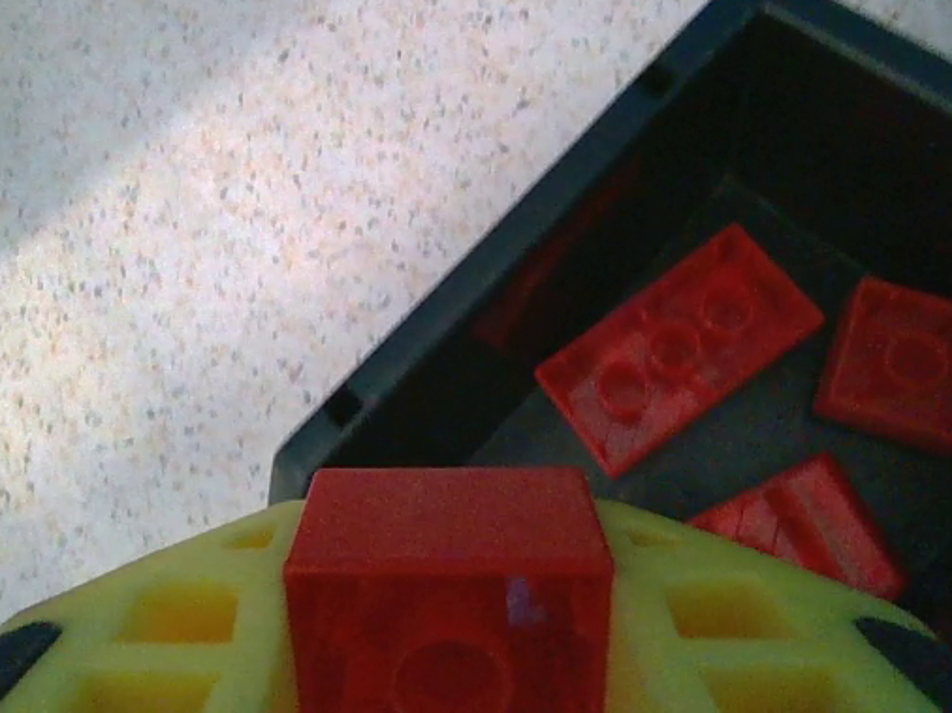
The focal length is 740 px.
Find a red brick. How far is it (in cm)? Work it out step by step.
Pixel: (448, 552)
Endpoints: (286, 590), (612, 590)
Span in pixels = 612 - 286 = 326 px
Physical span ≈ 3.0 cm
Depth = focal length × physical span / span in pixels = 740 × 3.0 / 326 = 6.8 cm
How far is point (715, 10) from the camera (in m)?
0.149
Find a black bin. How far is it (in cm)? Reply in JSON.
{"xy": [486, 281], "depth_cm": 14.4}
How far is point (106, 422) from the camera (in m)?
0.247
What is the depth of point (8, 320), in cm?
27.2
